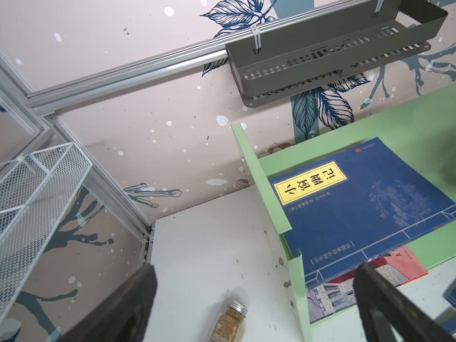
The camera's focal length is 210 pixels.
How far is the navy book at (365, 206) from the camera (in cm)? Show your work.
Real span ≈ 13.0 cm
Edges: (340, 152), (387, 252)
Span in pixels = √((387 - 340)² + (252 - 152)²) = 110 px
Depth = focal length × real span / span in pixels = 210 × 13.0 / 110 = 24.8 cm
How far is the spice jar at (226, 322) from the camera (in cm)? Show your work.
Real span ≈ 5.0 cm
Edges: (217, 319), (242, 329)
Span in pixels = √((242 - 217)² + (329 - 319)²) = 27 px
Depth = focal length × real span / span in pixels = 210 × 5.0 / 27 = 38.9 cm
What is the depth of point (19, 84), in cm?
38.6
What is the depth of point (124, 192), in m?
0.599
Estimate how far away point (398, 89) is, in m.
0.658
